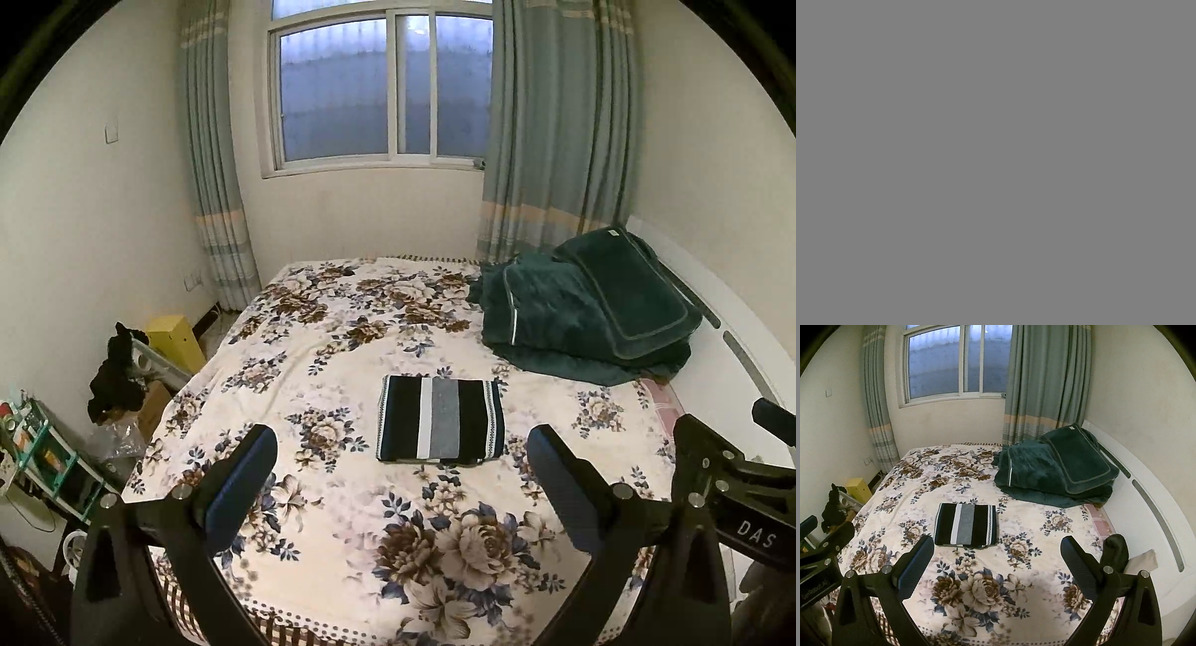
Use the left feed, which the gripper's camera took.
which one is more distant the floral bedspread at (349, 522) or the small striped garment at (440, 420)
The small striped garment

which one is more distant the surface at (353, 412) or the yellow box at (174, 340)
The yellow box at (174, 340)

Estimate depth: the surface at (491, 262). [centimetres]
158.8 centimetres

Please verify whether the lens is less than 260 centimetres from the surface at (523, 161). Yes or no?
Yes

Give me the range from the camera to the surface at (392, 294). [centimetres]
126.9 centimetres

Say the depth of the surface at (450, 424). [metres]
0.684 metres

